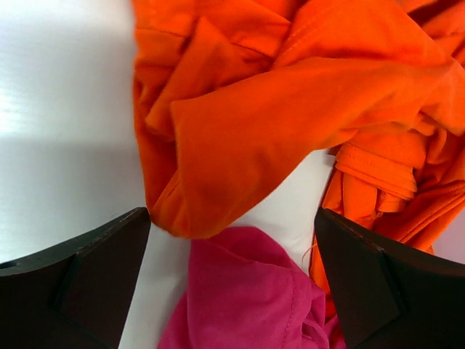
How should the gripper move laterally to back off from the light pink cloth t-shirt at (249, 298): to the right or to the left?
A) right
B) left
B) left
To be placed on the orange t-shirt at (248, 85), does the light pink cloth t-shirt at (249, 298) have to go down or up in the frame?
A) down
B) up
B) up
